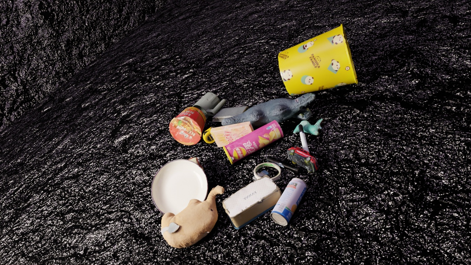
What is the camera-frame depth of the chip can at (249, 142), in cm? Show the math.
Edge pixels: (226, 156), (281, 127)
Real size across the view ~ 21.8 cm
Apparent size = sqrt((281 - 226)**2 + (156 - 127)**2) = 62 px
Focal length ~ 340 px
Depth = focal length * real size / apparent size = 340 * 21.8 / 62 = 119.5 cm
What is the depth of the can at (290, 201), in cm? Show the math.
Edge pixels: (301, 179), (276, 223)
Real size across the view ~ 14.3 cm
Apparent size = sqrt((301 - 276)**2 + (223 - 179)**2) = 51 px
Depth = focal length * real size / apparent size = 340 * 14.3 / 51 = 95.3 cm
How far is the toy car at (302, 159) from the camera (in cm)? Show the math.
Edge pixels: (287, 149), (317, 168)
Real size across the view ~ 11.3 cm
Apparent size = sqrt((317 - 287)**2 + (168 - 149)**2) = 36 px
Depth = focal length * real size / apparent size = 340 * 11.3 / 36 = 106.7 cm
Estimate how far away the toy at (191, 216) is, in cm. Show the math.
Edge pixels: (161, 225), (224, 191)
Real size across the view ~ 21.4 cm
Apparent size = sqrt((224 - 161)**2 + (225 - 191)**2) = 72 px
Depth = focal length * real size / apparent size = 340 * 21.4 / 72 = 101.1 cm
